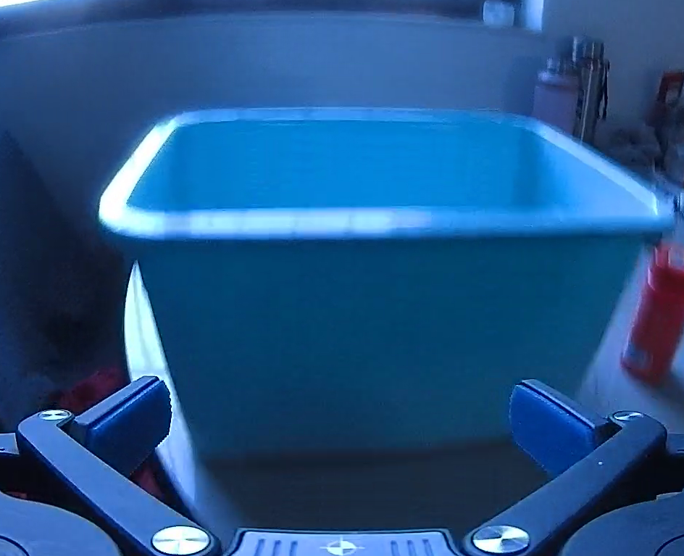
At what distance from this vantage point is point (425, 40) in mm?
930

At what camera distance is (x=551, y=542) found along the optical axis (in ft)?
0.205

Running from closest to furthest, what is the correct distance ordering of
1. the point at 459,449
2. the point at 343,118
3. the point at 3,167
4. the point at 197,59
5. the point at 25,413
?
the point at 459,449, the point at 343,118, the point at 25,413, the point at 3,167, the point at 197,59

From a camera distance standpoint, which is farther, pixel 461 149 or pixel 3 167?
pixel 3 167

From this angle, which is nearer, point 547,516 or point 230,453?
point 547,516

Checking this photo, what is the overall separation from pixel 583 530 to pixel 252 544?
0.138ft

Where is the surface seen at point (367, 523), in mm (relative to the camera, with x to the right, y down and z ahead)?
(15, 147, 303)

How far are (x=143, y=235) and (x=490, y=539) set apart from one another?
206mm

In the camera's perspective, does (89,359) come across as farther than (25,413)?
Yes

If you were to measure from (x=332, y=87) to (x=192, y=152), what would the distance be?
60.0cm

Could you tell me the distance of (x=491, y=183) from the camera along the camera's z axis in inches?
18.79

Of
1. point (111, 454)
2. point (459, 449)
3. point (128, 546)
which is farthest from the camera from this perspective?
point (459, 449)

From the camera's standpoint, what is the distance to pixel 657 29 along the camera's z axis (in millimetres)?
923

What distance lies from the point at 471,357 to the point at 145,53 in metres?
0.843

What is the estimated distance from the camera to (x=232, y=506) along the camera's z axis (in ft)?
1.027

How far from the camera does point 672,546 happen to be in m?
0.054

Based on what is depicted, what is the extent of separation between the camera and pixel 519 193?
1.562 ft

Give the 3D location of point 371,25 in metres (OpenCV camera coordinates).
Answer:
(0.053, -0.453, 0.912)

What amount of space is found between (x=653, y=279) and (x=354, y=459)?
10.86 inches

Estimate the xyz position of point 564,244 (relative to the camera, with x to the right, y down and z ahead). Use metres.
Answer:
(0.116, -0.016, 0.269)

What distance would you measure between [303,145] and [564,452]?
0.372 m

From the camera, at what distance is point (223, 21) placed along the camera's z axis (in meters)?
0.878

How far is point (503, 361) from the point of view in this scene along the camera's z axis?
318 mm
